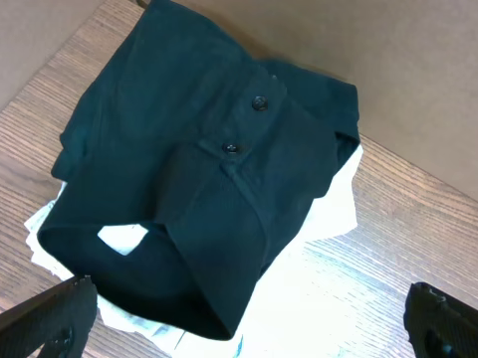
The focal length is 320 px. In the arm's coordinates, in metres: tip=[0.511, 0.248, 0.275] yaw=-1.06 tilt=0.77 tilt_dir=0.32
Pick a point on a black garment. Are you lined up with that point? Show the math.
Black garment: at (210, 134)
Spot straight below the gripper: (216, 284)
Gap right in the image ≈ -0.010 m
Gap up in the image ≈ 0.099 m
Image right, in the arm's axes = (cos(yaw), sin(yaw)) = (cos(-1.06), sin(-1.06)) = (0.489, -0.872)
Image up, in the arm's axes = (-sin(yaw), cos(yaw)) = (0.872, 0.489)
Move = gap right × image right + gap up × image up = -0.010 × (0.489, -0.872) + 0.099 × (0.872, 0.489) = (0.081, 0.057) m
Target = tip + move = (0.511, 0.248) + (0.081, 0.057) = (0.592, 0.305) m
Length of the move = √(0.081² + 0.057²) = 0.099 m
Lined up (within 0.02 m)? 0.099 ≥ 0.02, so no
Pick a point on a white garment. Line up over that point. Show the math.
White garment: at (330, 220)
Spot straight below the gripper: (216, 284)
Gap right in the image ≈ 0.119 m
Gap up in the image ≈ 0.062 m
Image right, in the arm's axes = (cos(yaw), sin(yaw)) = (cos(-1.06), sin(-1.06)) = (0.489, -0.872)
Image up, in the arm's axes = (-sin(yaw), cos(yaw)) = (0.872, 0.489)
Move = gap right × image right + gap up × image up = 0.119 × (0.489, -0.872) + 0.062 × (0.872, 0.489) = (0.112, -0.073) m
Target = tip + move = (0.511, 0.248) + (0.112, -0.073) = (0.623, 0.175) m
Length of the move = √(0.112² + (-0.073)²) = 0.134 m
Lined up already (within 0.02 m)? 0.134 ≥ 0.02, so no
